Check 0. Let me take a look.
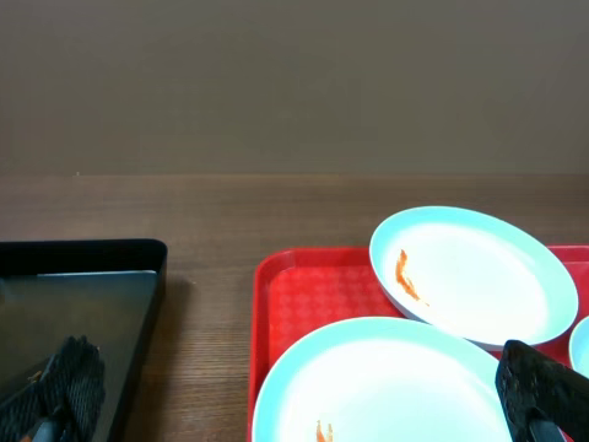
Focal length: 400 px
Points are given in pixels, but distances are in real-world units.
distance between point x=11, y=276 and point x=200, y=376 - 224 mm
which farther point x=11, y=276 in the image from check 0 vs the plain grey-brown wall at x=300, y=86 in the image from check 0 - the plain grey-brown wall at x=300, y=86 in the image from check 0
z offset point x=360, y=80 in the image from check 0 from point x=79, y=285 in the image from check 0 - 190 mm
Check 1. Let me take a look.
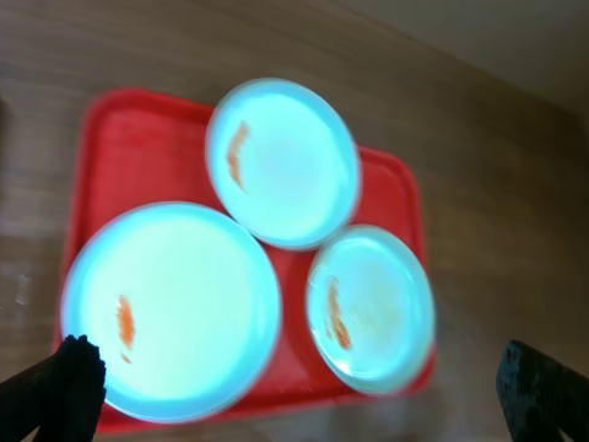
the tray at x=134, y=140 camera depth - 379 mm
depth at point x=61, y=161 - 346 mm
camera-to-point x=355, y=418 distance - 428 mm
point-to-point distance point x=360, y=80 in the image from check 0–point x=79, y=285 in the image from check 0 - 433 mm
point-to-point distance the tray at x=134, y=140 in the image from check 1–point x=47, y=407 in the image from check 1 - 338 mm
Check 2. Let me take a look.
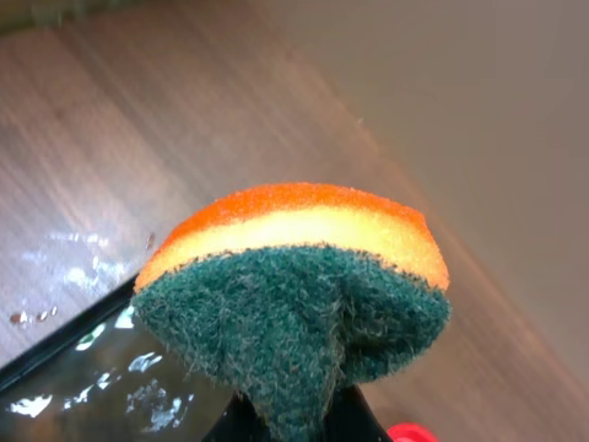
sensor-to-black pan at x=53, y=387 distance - 307 mm
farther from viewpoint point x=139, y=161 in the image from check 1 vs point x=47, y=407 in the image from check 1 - point x=139, y=161 in the image from check 1
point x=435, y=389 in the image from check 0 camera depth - 278 mm
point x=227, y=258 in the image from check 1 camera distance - 391 mm
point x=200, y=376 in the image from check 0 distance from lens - 290 mm
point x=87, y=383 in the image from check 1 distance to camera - 91 mm
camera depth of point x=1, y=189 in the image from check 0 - 557 mm
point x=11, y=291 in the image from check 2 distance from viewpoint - 321 mm
